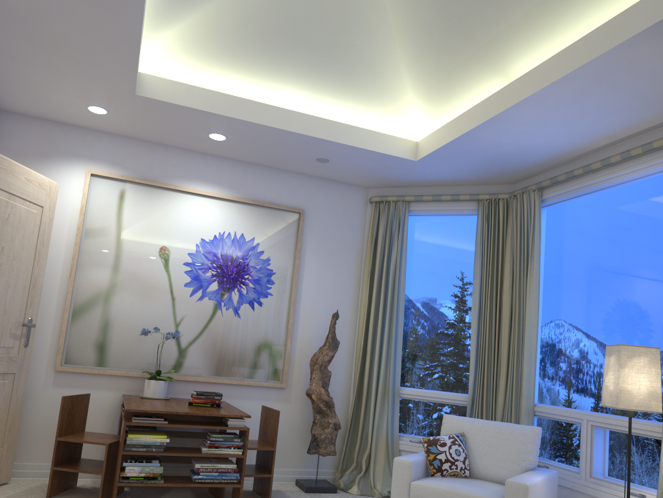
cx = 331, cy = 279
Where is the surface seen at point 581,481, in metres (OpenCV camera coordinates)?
(1.53, 1.23, 3.51)

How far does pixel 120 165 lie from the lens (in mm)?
4296

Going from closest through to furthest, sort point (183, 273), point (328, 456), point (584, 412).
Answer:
point (584, 412)
point (183, 273)
point (328, 456)

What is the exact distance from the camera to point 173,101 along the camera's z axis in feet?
12.0

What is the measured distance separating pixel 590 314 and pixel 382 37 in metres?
2.25

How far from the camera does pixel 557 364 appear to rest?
3.95 metres

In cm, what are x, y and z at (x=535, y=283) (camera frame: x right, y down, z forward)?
(146, 3, 411)

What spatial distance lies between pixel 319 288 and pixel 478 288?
1.28 meters

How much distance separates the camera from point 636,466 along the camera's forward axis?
3.20 metres

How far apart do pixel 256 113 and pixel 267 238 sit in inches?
44.1

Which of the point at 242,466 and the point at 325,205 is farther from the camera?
the point at 325,205

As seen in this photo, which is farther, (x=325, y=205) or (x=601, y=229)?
(x=325, y=205)

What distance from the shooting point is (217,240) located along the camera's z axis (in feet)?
14.8

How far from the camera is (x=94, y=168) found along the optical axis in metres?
4.23

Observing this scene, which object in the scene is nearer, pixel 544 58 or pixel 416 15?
pixel 544 58

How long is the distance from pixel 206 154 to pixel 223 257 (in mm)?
828

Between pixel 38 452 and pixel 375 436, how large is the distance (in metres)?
2.43

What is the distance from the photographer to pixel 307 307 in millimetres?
4720

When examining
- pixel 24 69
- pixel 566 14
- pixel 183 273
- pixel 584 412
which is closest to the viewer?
pixel 566 14

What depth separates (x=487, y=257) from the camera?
14.8 ft

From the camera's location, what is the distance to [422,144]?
4194 mm

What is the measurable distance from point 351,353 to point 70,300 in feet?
7.23

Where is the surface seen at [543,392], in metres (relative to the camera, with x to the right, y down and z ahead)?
(1.50, 0.79, 4.04)
